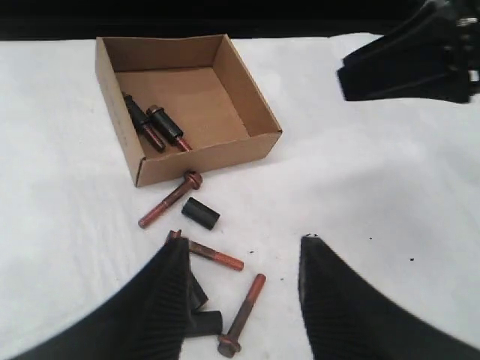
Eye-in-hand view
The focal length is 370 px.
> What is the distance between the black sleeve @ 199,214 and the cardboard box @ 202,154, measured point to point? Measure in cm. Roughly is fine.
approx. 6 cm
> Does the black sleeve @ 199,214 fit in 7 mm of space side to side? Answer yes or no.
no
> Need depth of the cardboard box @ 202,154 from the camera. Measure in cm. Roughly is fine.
approx. 35 cm
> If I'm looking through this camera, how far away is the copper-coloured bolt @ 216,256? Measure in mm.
approx. 328 mm
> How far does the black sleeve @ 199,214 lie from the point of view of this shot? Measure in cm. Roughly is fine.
approx. 34 cm
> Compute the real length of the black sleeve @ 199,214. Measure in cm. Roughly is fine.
approx. 3 cm
